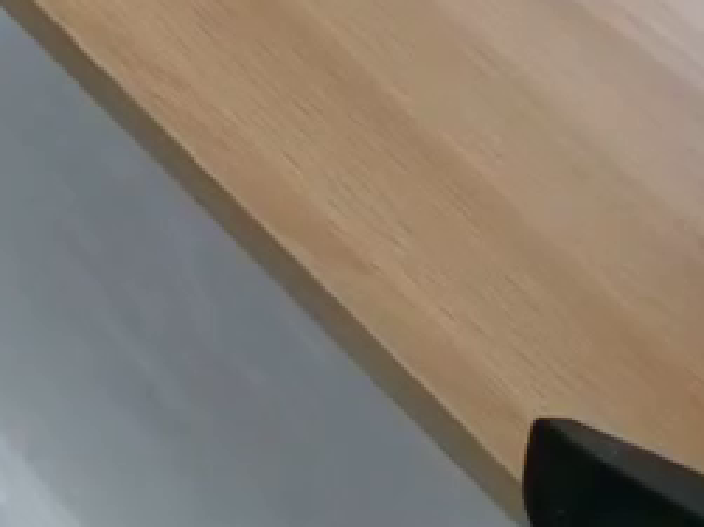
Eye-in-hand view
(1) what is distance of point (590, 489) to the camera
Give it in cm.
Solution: About 10.0 centimeters
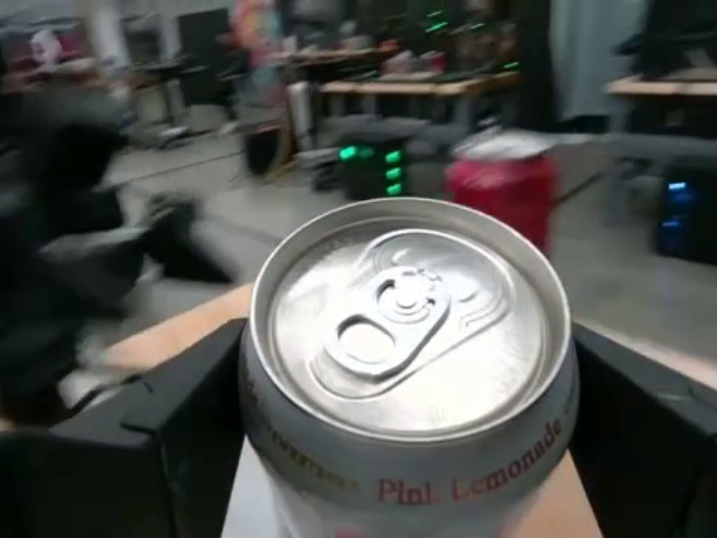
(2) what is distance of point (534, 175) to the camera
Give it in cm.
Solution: About 27.8 centimeters
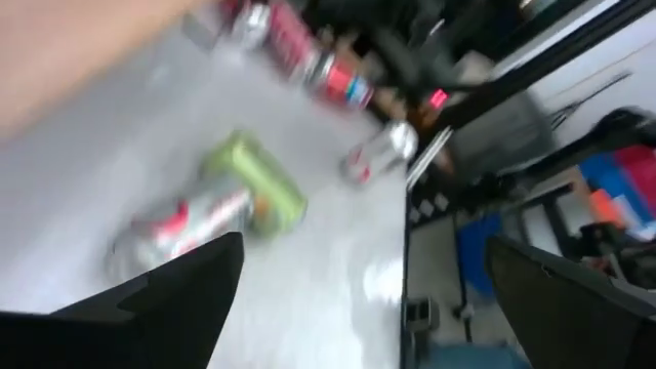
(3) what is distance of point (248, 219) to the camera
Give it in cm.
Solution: About 33.4 centimeters
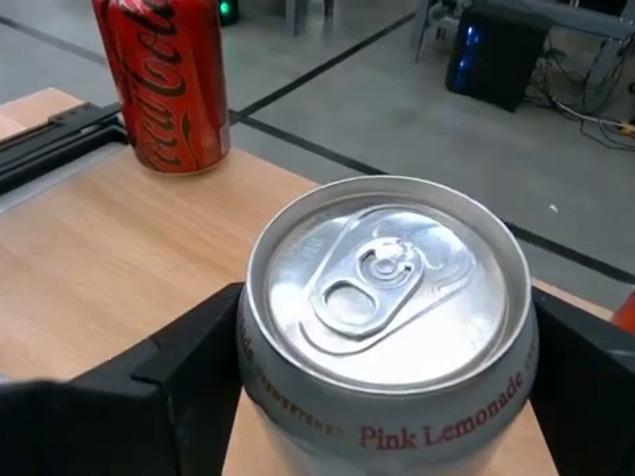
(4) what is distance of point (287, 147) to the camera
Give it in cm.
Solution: About 202.5 centimeters
